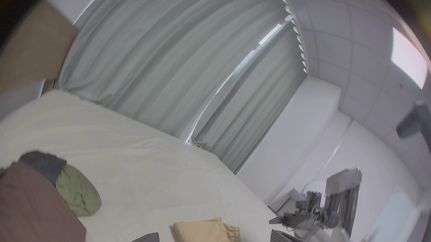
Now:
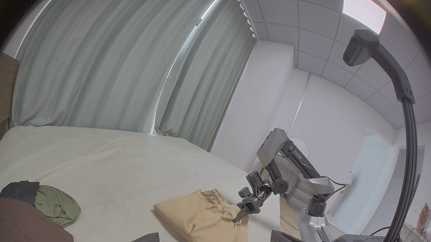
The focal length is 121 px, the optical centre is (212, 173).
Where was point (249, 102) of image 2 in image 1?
[287, 136]
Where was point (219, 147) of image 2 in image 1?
[246, 172]
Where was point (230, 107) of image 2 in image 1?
[268, 136]
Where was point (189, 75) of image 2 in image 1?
[237, 96]
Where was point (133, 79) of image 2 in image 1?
[184, 87]
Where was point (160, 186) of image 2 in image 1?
[183, 202]
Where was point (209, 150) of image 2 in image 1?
[236, 172]
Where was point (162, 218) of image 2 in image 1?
[178, 239]
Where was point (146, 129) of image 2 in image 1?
[183, 137]
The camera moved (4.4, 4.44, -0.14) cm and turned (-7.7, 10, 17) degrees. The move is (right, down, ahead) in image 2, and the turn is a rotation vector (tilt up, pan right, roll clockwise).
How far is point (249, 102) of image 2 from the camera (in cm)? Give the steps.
Match in image 1: (287, 136)
Lens distortion: too large to triangulate
Depth ~ 198.6 cm
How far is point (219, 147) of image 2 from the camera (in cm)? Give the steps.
Match in image 1: (246, 172)
Lens distortion: small
Corrected for the turn = (246, 172) rotated by (7.7, -10, -17) degrees = (221, 149)
Shift in x = 221 - 219 = 2 px, too small to triangulate
Depth ~ 234.9 cm
